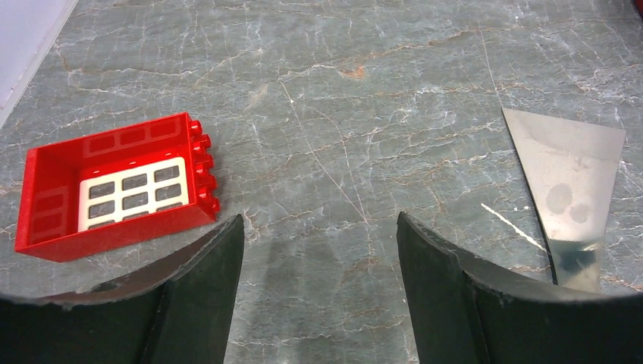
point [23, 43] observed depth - 27.7 centimetres
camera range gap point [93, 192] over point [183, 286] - 13.0 centimetres
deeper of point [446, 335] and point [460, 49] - point [460, 49]
